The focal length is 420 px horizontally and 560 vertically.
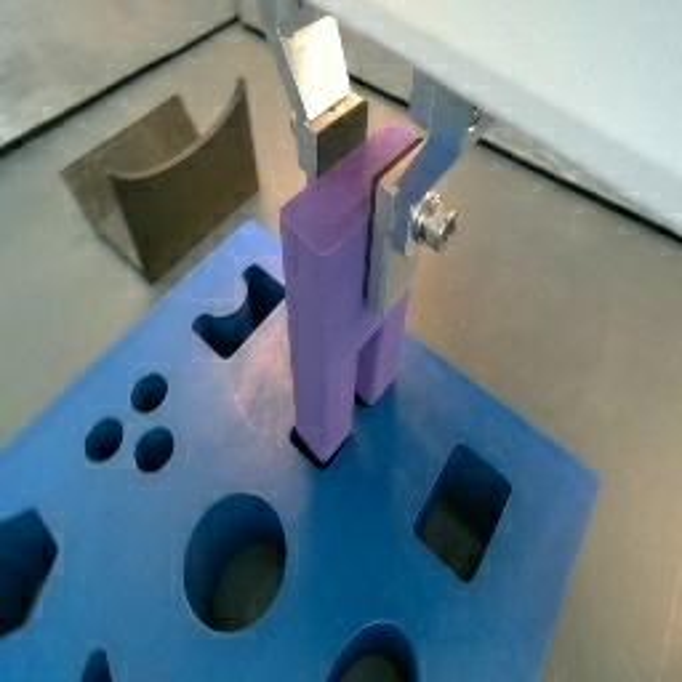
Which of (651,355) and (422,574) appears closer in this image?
(422,574)

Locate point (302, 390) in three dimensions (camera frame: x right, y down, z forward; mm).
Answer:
(-12, 14, 171)

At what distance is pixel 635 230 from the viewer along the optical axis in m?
0.338

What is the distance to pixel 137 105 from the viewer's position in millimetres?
453

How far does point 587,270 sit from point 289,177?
0.255 meters

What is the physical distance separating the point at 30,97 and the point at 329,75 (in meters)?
0.437

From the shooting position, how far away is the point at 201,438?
7.86 inches

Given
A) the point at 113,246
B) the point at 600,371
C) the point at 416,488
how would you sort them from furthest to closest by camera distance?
the point at 113,246
the point at 600,371
the point at 416,488

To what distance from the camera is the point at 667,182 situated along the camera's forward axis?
0.190ft

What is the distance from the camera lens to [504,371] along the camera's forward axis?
0.275 meters

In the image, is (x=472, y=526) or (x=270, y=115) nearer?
(x=472, y=526)

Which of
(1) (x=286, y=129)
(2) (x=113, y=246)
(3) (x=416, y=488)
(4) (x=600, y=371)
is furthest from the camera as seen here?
(1) (x=286, y=129)

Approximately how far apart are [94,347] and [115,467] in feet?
0.415

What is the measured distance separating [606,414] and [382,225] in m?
0.215

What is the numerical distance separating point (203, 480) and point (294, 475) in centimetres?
4.1

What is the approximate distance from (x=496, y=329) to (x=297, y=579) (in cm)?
19.6

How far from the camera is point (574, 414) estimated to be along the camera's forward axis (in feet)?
0.848

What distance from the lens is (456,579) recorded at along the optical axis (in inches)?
6.57

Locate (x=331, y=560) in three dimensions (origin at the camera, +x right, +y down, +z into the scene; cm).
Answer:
(-0.1, 6.7, 17.1)

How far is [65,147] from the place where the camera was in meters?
0.416

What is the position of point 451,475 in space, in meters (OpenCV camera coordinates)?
(0.060, 0.050, 0.211)

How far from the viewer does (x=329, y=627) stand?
0.523ft

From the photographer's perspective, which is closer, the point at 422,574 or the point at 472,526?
the point at 422,574
